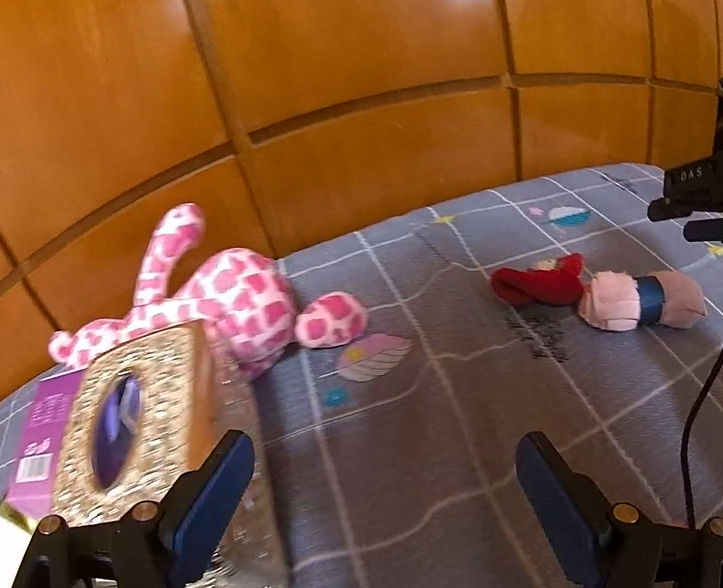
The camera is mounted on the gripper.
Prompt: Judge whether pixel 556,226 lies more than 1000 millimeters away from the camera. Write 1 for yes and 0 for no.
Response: 0

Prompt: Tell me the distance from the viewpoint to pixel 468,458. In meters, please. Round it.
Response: about 0.21 meters

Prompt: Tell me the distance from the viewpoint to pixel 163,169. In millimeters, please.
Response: about 394 millimeters

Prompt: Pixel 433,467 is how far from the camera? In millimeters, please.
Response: about 215 millimeters

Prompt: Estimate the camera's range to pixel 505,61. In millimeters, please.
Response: about 421 millimeters

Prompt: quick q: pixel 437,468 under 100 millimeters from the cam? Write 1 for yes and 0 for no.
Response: 0

